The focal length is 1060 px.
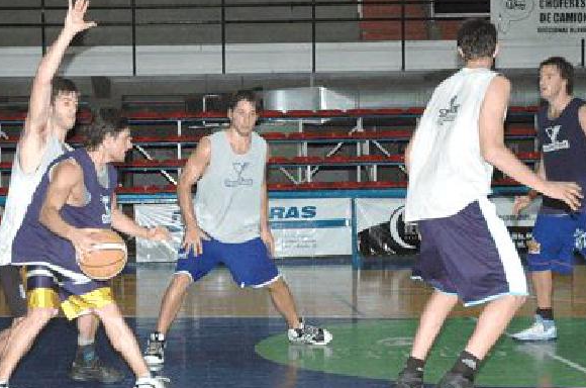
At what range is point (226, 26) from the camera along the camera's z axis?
22.9 metres

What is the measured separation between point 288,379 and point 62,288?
1.65 metres

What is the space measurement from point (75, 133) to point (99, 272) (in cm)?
1364

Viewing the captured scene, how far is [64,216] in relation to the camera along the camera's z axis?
20.2 feet

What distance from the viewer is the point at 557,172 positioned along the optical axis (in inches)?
326

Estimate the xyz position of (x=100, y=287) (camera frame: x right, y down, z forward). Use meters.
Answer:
(-1.12, 0.54, 6.18)

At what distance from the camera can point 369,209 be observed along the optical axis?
15.8m

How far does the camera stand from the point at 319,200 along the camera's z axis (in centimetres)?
1604

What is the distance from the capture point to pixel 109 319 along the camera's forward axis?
613 centimetres

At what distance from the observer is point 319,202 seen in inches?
631

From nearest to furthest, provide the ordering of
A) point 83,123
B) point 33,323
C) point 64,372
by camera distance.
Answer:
point 33,323
point 64,372
point 83,123

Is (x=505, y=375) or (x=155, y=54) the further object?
(x=155, y=54)

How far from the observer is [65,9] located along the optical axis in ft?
70.6

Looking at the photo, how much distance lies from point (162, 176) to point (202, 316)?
12603 millimetres

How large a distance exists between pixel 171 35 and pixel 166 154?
257 cm

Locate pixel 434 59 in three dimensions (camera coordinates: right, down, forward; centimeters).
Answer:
(264, -250, 1968)

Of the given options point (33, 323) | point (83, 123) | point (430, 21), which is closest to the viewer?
point (33, 323)

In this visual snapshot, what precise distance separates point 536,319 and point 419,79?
12573mm

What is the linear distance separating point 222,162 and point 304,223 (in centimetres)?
813

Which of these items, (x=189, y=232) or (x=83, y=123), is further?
(x=83, y=123)

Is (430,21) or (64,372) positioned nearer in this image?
(64,372)

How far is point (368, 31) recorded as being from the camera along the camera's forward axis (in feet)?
74.2

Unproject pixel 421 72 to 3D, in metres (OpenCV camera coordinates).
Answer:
(2.39, -2.26, 19.68)
